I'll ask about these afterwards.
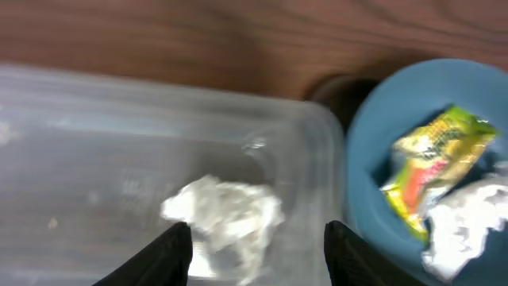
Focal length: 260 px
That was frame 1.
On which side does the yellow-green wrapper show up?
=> Right.
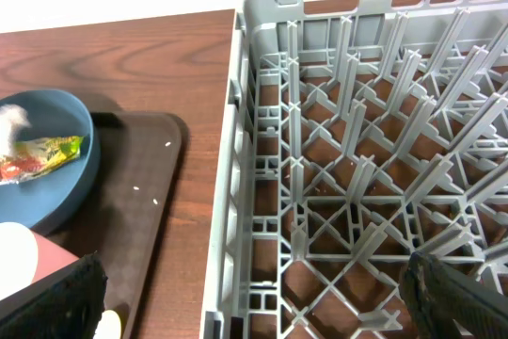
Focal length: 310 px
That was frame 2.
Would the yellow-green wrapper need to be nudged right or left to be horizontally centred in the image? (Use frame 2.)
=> Right.
